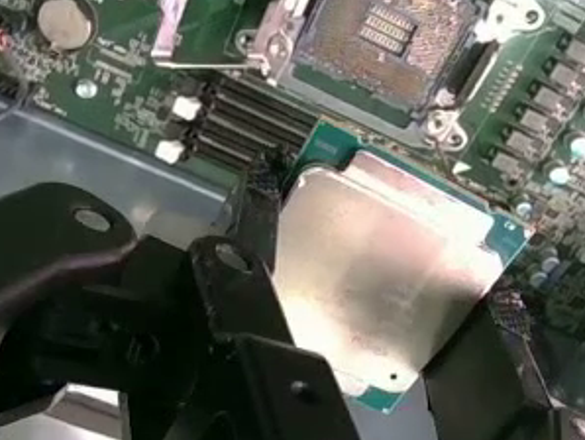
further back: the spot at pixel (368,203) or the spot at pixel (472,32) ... the spot at pixel (472,32)
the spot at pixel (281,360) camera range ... 0.089 m
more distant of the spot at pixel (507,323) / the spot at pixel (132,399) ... the spot at pixel (507,323)
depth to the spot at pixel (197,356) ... 0.098 m
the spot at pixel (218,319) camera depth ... 0.097 m
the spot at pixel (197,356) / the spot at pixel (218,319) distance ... 0.006 m
